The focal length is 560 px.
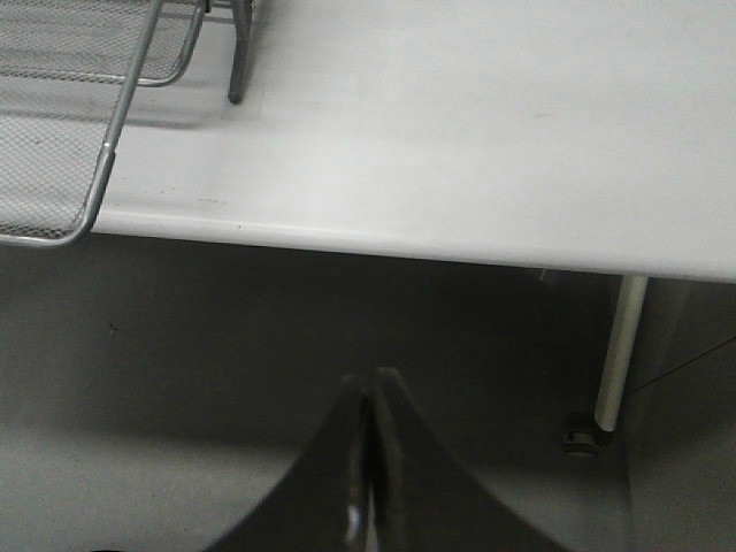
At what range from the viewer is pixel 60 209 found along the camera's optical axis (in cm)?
40.8

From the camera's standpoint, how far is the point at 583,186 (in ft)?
1.390

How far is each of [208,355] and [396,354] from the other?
1.197 feet

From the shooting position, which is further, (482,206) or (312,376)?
(312,376)

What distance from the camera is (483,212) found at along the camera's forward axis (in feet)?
1.355

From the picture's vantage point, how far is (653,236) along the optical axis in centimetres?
40.7

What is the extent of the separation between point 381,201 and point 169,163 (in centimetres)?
16.1

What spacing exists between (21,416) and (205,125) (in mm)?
898

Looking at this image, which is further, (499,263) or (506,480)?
(506,480)

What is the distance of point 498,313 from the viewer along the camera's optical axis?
1.135 m

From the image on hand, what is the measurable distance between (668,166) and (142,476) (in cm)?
96.9

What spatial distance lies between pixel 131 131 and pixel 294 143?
4.94 inches

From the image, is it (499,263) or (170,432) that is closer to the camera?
(499,263)

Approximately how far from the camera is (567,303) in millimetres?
1145

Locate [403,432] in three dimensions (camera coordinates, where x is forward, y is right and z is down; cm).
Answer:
(8.6, 0.6, 2.6)

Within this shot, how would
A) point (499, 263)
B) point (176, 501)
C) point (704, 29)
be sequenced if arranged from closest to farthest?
point (499, 263) < point (704, 29) < point (176, 501)

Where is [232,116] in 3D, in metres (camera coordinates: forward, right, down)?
(0.445, -0.103, -0.114)

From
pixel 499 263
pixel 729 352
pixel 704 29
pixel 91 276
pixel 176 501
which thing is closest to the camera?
pixel 499 263

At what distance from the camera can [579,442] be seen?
1003 mm

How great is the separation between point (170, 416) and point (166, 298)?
237 mm

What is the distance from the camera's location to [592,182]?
425 millimetres

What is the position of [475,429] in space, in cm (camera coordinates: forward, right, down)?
(104.5, 20.4, 30.6)

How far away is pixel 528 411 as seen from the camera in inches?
41.55
